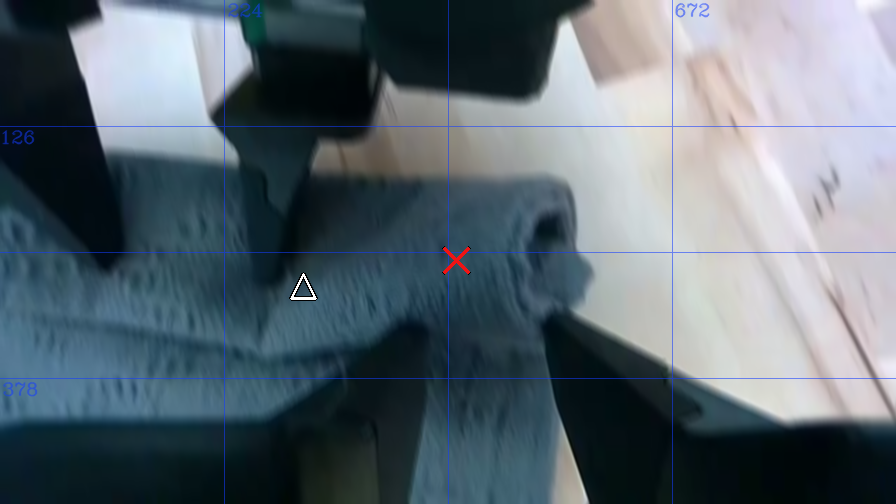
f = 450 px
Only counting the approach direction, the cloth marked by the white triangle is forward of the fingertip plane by 26 mm.
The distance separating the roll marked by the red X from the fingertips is 21 mm.
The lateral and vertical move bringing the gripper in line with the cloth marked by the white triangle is 54 mm to the left and 1 mm up.
